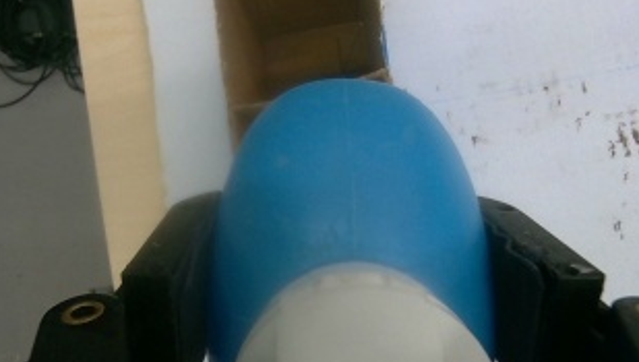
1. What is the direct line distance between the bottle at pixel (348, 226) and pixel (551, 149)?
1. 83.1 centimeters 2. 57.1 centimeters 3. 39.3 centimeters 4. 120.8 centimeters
3
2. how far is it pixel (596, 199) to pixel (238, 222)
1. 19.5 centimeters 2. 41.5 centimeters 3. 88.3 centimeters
2
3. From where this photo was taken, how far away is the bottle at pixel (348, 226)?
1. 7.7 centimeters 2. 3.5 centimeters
1
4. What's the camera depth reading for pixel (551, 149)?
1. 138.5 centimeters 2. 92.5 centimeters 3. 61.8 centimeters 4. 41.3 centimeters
4
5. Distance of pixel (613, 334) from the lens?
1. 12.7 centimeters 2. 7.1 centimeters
2
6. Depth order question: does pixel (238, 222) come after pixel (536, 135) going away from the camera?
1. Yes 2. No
2
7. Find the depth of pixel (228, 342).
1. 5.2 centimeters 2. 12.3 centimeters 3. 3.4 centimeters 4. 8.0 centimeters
4
